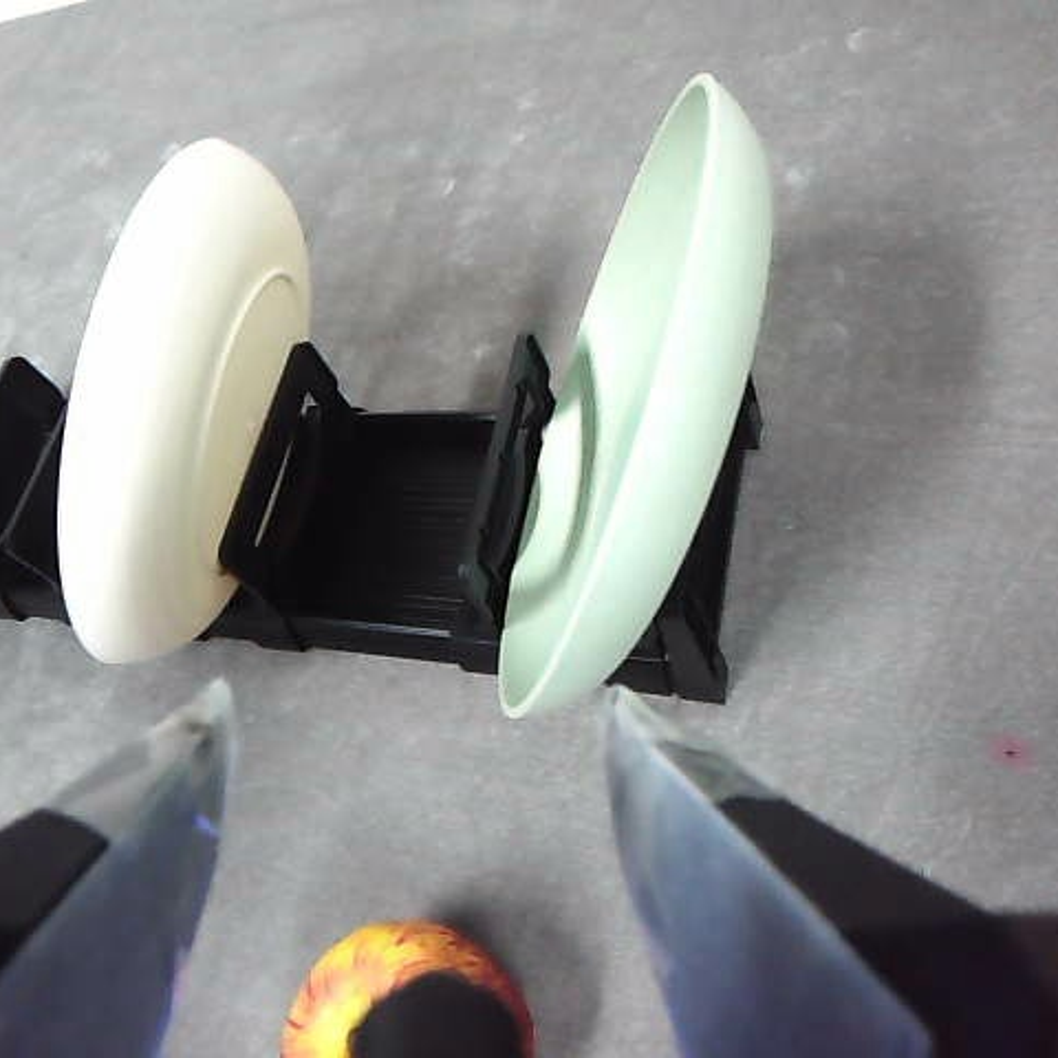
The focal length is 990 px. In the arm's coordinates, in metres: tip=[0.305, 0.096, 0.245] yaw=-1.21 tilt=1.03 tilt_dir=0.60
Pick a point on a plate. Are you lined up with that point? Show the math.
Plate: at (635, 439)
Where the gripper would land if lowered vertically: (678, 1009)
Offset right in the image ≈ 0.029 m (as if seen from straight overhead; perspective puts the point's pixel left of the landing spot)
Offset up in the image ≈ 0.087 m
Image right, in the arm's axes = (cos(yaw), sin(yaw)) = (cos(-1.21), sin(-1.21)) = (0.353, -0.936)
Image up, in the arm's axes = (-sin(yaw), cos(yaw)) = (0.936, 0.353)
Move = offset right * image right + offset up * image up = 0.029 * (0.353, -0.936) + 0.087 * (0.936, 0.353) = (0.092, 0.004) m
New position = tip + move = (0.305, 0.096) + (0.092, 0.004) = (0.397, 0.100) m
Length of the move = sqrt(0.092^2 + 0.004^2) = 0.092 m
Lined up (within 0.02 m)? 0.092 >= 0.02, so no
